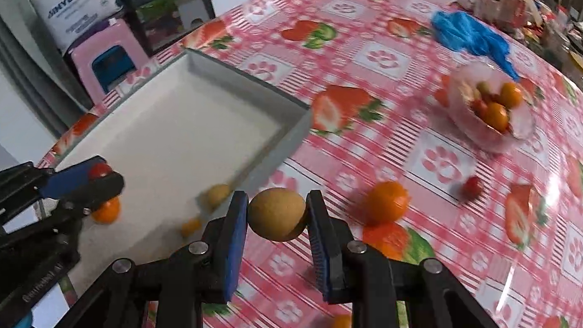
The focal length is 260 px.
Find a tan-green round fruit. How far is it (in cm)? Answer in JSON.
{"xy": [276, 213], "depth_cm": 10.6}
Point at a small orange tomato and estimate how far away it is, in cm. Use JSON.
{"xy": [106, 213], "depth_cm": 20.1}
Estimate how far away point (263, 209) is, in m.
0.108
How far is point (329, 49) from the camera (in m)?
0.358
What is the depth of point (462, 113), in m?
0.227
